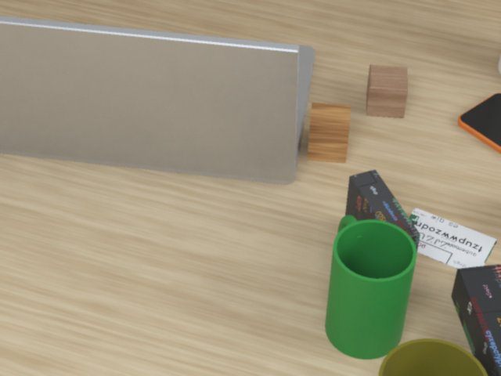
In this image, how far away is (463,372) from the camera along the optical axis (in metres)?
0.831

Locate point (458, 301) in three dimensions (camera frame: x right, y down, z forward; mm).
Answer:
(185, 101, 944)

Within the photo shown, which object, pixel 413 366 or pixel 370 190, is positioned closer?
pixel 413 366

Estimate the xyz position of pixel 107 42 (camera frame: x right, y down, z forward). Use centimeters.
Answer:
(-12.3, -12.5, 91.2)

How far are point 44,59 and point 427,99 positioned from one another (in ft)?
1.447

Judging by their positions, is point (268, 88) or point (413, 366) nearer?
point (413, 366)

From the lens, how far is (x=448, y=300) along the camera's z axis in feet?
3.155

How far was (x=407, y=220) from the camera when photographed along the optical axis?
3.036ft

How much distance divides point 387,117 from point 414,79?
0.077 meters

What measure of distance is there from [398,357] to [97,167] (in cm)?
40.1

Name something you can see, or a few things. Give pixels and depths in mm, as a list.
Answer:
- card (451, 241): 1013 mm
- mug (363, 301): 860 mm

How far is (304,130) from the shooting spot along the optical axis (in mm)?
1127

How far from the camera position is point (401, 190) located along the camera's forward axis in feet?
3.489

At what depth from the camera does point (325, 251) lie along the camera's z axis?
3.290 ft

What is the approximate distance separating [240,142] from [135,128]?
102 millimetres

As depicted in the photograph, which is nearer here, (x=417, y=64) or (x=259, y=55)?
(x=259, y=55)

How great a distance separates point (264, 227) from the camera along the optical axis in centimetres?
102.4

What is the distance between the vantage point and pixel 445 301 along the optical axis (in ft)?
3.150
